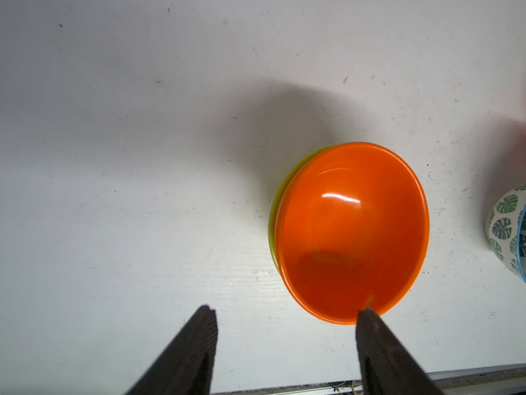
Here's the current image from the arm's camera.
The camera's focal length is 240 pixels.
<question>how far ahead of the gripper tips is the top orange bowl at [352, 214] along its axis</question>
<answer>About 0.110 metres.</answer>
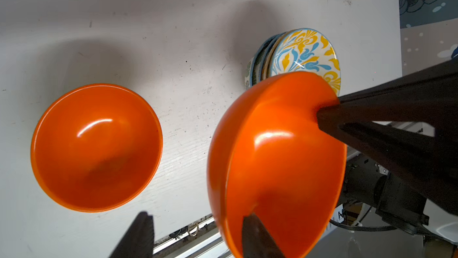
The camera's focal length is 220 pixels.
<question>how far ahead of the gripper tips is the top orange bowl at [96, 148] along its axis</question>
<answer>About 0.135 metres.</answer>
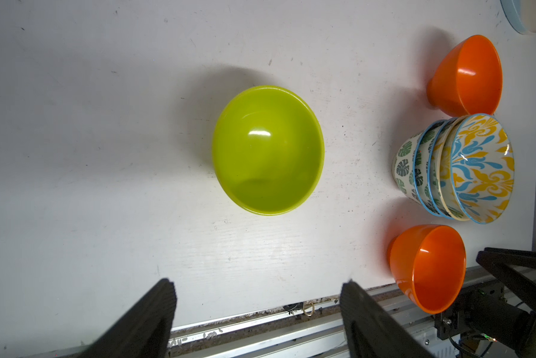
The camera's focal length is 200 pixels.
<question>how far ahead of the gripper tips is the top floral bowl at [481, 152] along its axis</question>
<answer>About 0.188 metres.</answer>
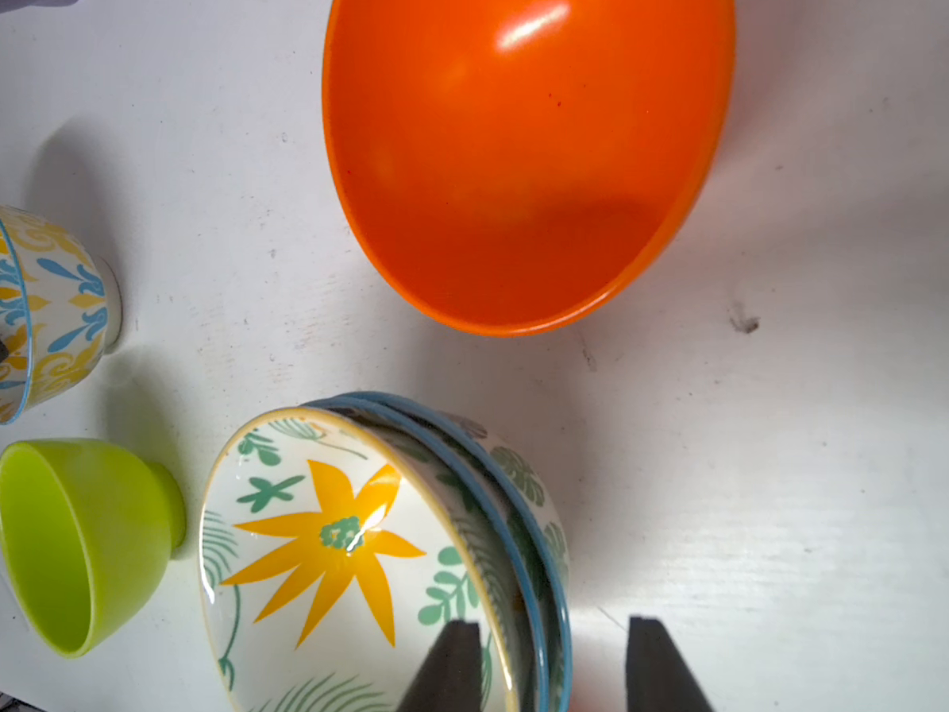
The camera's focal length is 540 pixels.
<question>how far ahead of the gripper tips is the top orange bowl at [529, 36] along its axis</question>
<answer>About 0.122 metres.</answer>
